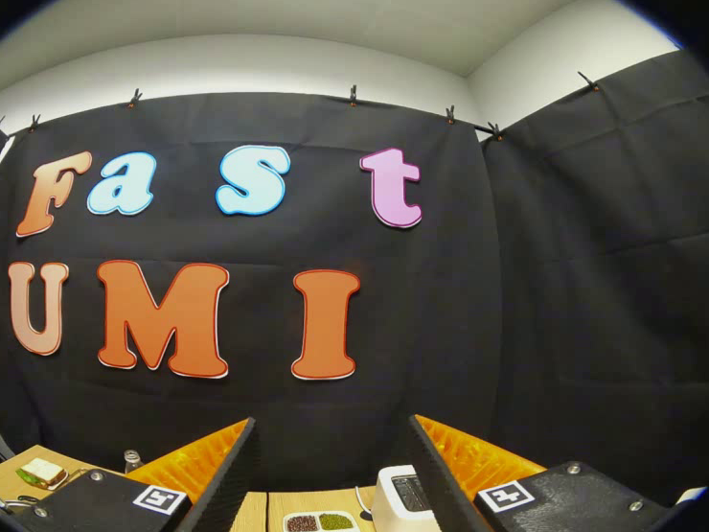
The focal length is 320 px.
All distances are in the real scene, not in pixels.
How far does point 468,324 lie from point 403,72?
6.785ft

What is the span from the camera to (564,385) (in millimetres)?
583

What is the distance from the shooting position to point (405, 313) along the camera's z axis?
729 millimetres

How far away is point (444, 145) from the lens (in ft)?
2.904

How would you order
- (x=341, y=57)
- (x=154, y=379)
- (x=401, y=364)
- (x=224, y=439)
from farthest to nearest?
(x=341, y=57) > (x=401, y=364) > (x=154, y=379) > (x=224, y=439)

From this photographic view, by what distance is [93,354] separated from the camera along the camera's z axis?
50.0 cm

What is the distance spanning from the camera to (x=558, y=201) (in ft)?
2.276

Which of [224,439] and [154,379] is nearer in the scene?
[224,439]

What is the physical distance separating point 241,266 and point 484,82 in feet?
7.724

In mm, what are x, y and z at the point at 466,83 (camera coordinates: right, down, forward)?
(946, -1708, 1990)

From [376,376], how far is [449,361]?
21.2cm

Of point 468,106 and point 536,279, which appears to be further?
point 468,106

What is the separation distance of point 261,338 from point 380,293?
0.969 feet

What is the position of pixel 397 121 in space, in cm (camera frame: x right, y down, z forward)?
(14.0, -51.3, 85.8)

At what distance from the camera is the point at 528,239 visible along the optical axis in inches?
31.26

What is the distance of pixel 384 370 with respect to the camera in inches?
27.91

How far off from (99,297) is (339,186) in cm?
65.1

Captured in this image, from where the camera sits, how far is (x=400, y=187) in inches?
30.22

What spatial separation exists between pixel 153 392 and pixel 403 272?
687mm

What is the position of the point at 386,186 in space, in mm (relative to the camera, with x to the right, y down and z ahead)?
(83, -229, 756)

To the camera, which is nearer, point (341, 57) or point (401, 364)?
point (401, 364)

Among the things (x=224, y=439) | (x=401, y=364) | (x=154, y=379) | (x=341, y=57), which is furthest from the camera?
(x=341, y=57)

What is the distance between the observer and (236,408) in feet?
1.991
